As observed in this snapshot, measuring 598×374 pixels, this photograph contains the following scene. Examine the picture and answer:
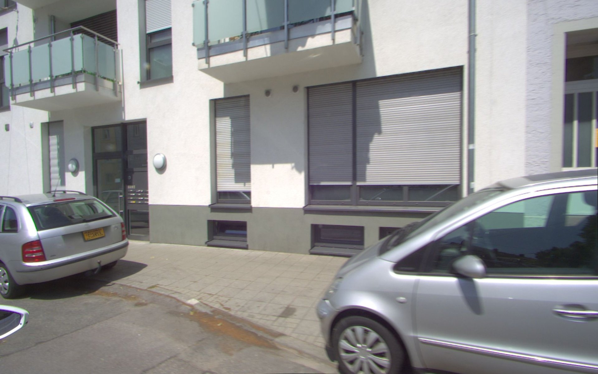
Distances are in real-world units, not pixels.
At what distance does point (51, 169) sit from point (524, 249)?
12.1 m

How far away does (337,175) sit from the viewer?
6184 mm

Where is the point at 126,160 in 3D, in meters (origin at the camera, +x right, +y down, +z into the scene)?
(-4.75, -0.85, 8.40)

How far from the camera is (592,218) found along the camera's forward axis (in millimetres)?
2448

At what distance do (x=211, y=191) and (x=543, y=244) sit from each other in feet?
20.0

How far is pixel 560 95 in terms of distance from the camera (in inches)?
184

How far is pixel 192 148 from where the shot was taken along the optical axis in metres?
7.32

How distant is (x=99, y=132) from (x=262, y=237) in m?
6.33

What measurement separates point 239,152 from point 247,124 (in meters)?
0.64

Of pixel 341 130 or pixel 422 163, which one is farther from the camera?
pixel 341 130

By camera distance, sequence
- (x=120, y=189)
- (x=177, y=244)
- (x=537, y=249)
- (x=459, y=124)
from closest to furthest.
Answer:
(x=537, y=249) < (x=459, y=124) < (x=177, y=244) < (x=120, y=189)

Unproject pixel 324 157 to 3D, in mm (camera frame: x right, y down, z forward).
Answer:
(513, -696, 6275)

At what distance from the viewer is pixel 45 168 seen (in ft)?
31.3

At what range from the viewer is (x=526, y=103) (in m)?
4.82

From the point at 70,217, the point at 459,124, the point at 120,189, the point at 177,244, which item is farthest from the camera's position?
the point at 120,189

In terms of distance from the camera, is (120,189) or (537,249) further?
(120,189)

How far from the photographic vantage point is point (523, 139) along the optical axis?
4842 mm

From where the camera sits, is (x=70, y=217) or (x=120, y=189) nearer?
(x=70, y=217)

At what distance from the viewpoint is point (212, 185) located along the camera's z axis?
23.6 ft

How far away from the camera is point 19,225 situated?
169 inches

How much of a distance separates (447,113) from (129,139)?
26.2 feet

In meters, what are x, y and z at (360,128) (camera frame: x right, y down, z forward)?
(1.20, -1.21, 5.97)

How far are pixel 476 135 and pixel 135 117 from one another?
25.6 feet
